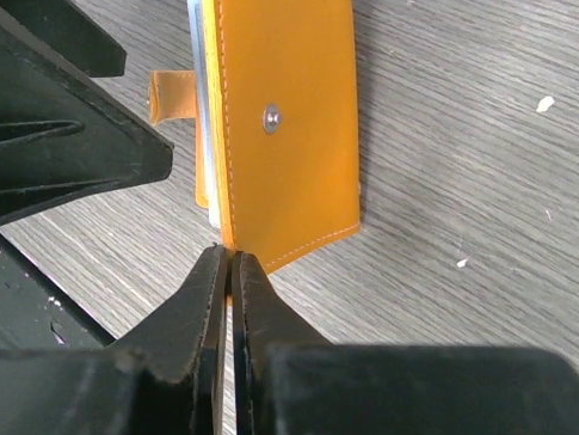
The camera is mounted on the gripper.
Input: Could you check which is nearer to the camera, pixel [130, 73] or pixel [425, 204]?
Output: pixel [425, 204]
Input: What's the camera depth reading for pixel [512, 194]? I need it in cm. Leave out the unit.
Output: 19.0
Input: From the camera, how far is pixel [536, 1]? I need it in cm. Leave out the unit.
Output: 18.3
Input: Need the farther of pixel [137, 310] and pixel [189, 112] from the camera.
Output: pixel [137, 310]
Input: please estimate depth for pixel [484, 226]
I need it in cm. Leave out the unit.
Output: 19.4
